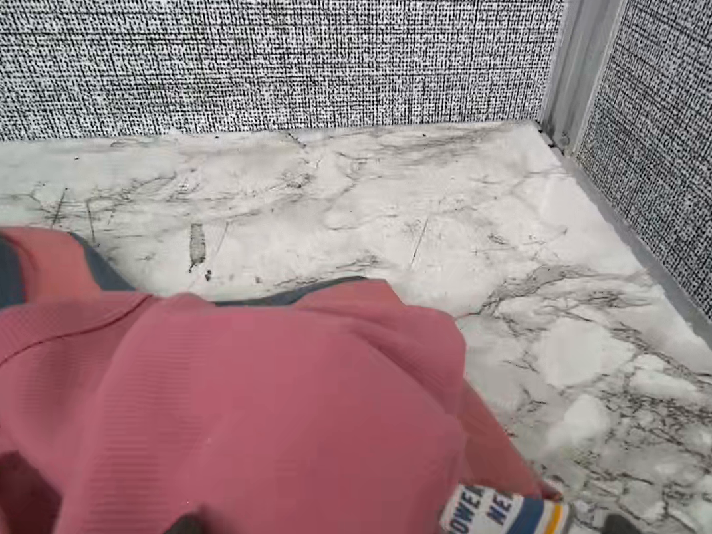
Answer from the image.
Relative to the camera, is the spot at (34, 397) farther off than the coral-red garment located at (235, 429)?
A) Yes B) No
A)
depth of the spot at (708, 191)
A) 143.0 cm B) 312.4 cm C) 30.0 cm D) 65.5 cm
C)
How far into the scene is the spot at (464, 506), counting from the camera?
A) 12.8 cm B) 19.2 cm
A)
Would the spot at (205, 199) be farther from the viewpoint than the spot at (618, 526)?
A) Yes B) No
A)
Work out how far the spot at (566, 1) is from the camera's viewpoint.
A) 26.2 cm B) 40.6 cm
B)
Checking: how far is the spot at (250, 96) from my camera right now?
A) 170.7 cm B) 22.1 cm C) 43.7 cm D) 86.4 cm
C)
